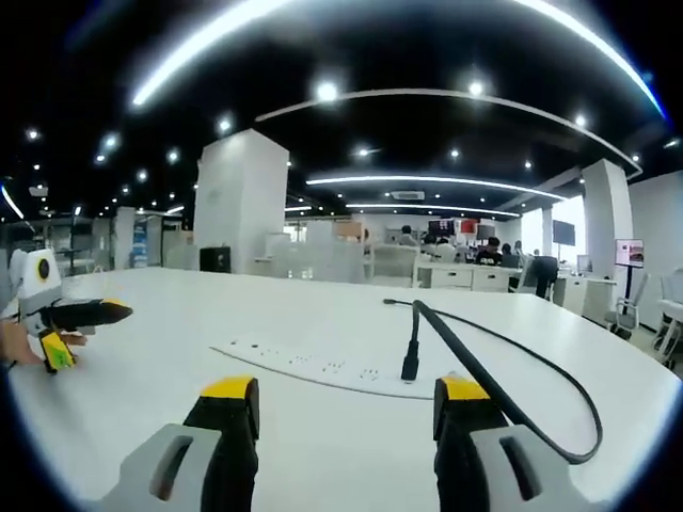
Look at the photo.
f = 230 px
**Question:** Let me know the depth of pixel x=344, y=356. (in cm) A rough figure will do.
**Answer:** 28 cm.

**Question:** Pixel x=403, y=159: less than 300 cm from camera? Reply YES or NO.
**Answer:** NO.

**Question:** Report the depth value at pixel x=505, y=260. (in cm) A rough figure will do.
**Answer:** 250 cm.

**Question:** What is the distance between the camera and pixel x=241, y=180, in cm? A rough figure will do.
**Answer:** 246 cm.

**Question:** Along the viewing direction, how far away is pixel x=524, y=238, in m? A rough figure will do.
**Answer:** 4.92 m.

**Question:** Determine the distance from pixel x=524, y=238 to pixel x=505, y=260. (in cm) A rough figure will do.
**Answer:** 392 cm.

